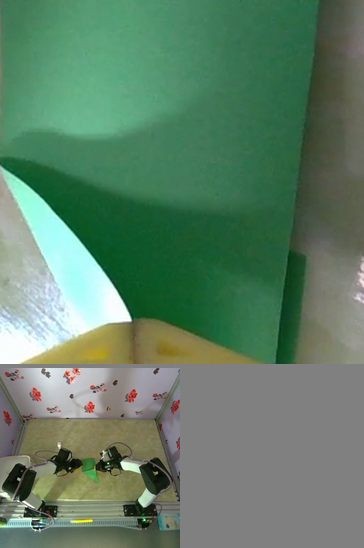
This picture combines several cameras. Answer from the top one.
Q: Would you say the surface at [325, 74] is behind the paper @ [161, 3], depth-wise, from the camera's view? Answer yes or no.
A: No.
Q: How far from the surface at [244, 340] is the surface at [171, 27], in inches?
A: 2.9in.
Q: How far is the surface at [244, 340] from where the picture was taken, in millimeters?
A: 131mm.
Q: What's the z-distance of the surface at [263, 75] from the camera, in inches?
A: 4.4in.
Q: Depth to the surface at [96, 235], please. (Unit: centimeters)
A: 15.6cm.
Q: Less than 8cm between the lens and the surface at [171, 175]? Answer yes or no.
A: No.
